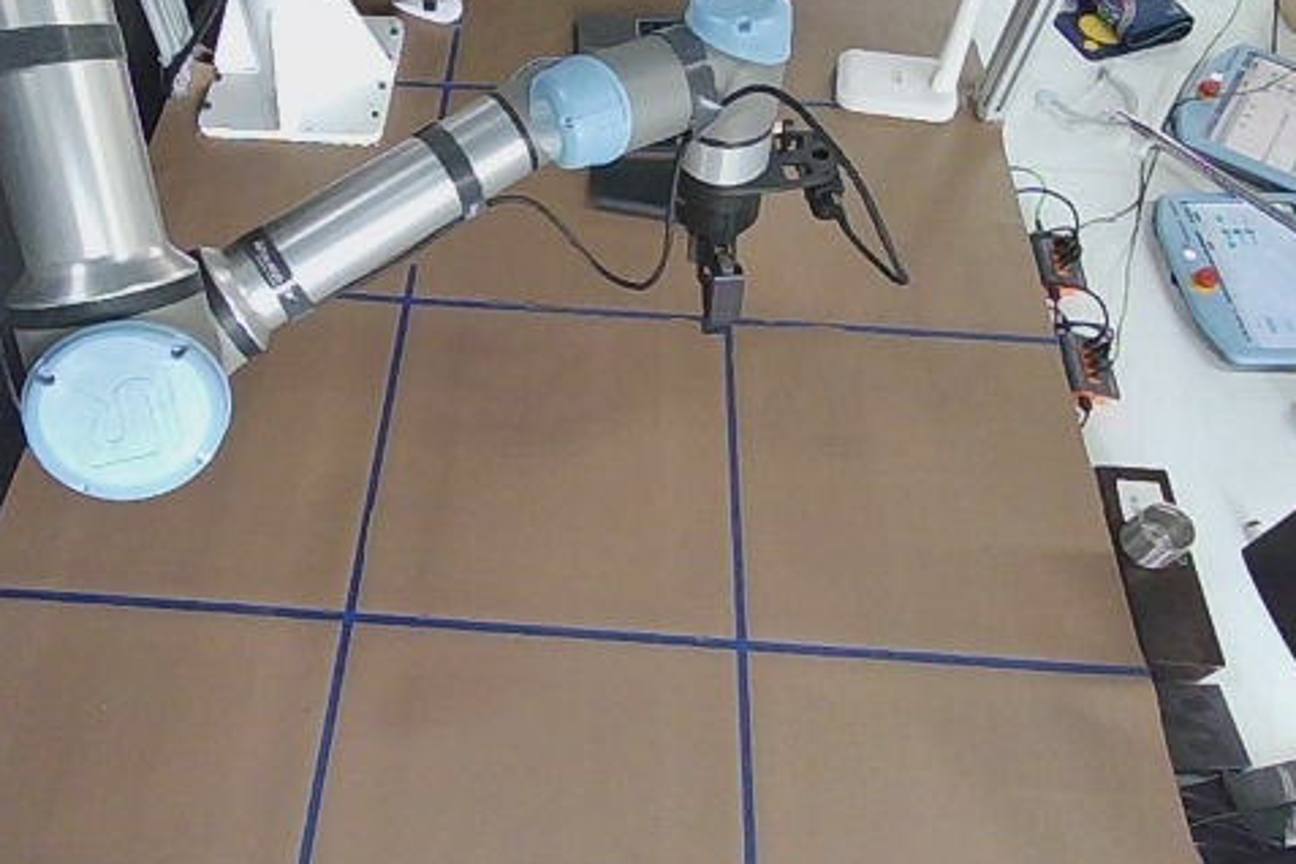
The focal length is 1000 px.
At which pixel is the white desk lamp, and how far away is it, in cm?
(862, 80), 145.5 cm
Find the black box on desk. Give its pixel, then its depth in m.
(1156, 536), 1.079 m
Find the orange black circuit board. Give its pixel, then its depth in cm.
(1058, 254), 138.3 cm
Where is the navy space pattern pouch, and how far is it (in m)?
(1109, 4), 1.726 m
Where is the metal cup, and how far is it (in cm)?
(1158, 533), 108.2 cm
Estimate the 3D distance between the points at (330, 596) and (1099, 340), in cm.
100.4
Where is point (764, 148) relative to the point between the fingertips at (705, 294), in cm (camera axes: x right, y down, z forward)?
1.8, -10.8, -17.3
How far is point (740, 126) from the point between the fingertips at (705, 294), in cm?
23.8
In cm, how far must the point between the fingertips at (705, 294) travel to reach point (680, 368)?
24.5
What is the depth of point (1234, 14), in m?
1.690
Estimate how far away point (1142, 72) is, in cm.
164.6
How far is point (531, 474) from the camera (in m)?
1.115
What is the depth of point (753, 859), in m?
0.897
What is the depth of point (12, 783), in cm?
93.4
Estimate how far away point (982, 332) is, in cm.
122.5
